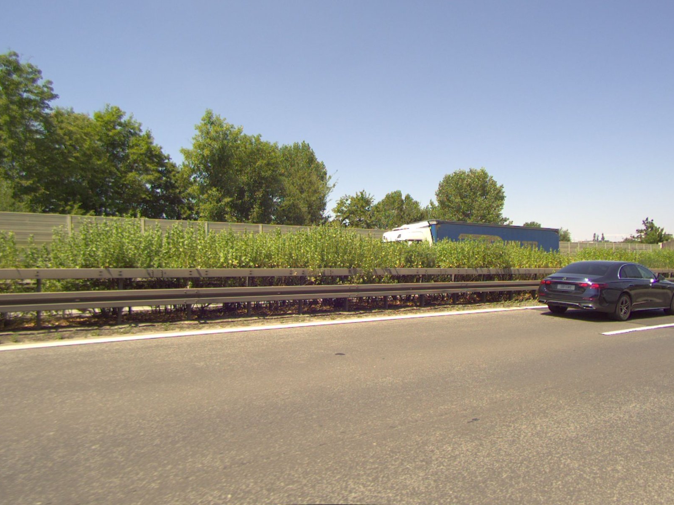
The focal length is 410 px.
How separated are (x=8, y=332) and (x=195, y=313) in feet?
10.6

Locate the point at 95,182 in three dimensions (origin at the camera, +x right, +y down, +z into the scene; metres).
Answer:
(-18.98, -5.26, 32.59)

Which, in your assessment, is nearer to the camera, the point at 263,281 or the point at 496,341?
the point at 496,341

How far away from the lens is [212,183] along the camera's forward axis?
34.0 metres

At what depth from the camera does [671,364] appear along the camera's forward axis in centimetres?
580

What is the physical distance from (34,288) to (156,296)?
2055mm

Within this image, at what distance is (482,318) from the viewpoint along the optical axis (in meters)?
9.77

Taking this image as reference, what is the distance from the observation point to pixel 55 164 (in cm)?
3056

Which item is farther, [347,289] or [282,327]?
[347,289]

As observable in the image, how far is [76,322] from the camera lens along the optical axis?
818cm

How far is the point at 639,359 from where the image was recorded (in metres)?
6.05

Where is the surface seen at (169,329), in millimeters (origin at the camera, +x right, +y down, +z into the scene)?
(-3127, 1389, 7723)

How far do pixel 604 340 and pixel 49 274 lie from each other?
33.1 feet

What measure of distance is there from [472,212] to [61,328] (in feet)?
166

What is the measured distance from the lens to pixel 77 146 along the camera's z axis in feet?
99.9

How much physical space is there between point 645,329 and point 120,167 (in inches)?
1441

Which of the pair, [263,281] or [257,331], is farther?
[263,281]

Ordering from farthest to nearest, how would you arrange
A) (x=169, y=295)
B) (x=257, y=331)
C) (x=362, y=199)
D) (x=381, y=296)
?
1. (x=362, y=199)
2. (x=381, y=296)
3. (x=169, y=295)
4. (x=257, y=331)

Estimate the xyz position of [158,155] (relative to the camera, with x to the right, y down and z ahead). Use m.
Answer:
(-15.76, -8.25, 36.65)

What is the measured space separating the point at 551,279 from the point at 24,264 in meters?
11.4

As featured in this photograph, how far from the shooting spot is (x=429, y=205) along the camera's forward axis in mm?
55691

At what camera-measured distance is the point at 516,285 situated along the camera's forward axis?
32.3ft

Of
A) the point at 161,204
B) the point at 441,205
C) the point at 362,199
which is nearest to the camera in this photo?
the point at 161,204
